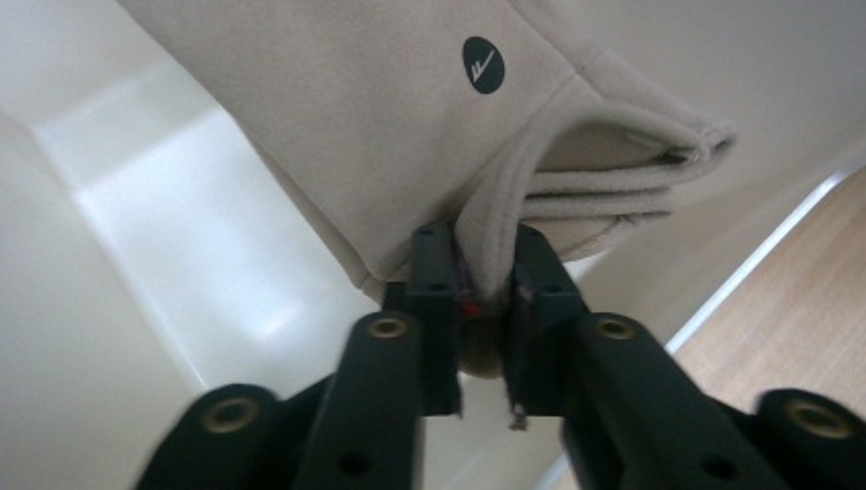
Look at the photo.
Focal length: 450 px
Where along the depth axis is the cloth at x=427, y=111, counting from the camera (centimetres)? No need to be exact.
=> 13
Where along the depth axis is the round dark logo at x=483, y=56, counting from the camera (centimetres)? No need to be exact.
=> 13
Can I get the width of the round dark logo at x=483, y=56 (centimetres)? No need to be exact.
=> 1
